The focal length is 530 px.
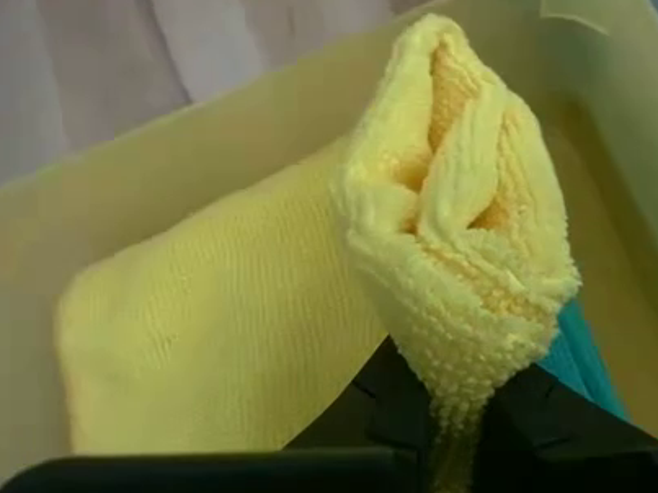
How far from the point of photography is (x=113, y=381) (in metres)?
0.15

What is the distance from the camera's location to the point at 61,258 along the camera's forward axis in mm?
170

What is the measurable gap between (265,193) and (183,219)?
0.03 meters

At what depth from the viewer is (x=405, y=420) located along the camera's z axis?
6.3 centimetres

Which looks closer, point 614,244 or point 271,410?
point 271,410

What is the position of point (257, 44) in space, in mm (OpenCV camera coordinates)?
(-28, -83, 223)

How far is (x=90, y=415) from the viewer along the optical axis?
0.480 ft

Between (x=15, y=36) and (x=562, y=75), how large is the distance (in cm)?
24.2

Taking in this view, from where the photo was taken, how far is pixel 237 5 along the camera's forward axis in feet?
0.76

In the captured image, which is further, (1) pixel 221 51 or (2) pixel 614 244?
(1) pixel 221 51

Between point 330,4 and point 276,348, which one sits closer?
point 276,348

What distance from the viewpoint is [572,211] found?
0.537 feet

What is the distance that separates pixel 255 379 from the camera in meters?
0.14

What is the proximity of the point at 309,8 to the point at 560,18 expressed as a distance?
0.388ft

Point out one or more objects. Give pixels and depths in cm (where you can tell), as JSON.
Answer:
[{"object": "yellow towel", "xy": [206, 330], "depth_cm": 14.5}, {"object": "teal towel", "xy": [588, 361]}]

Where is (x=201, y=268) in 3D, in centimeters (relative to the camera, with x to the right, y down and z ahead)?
(-3.4, 0.6, 15.0)

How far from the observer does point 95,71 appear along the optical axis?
0.24 meters

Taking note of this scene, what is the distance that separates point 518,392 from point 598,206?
11.4 cm
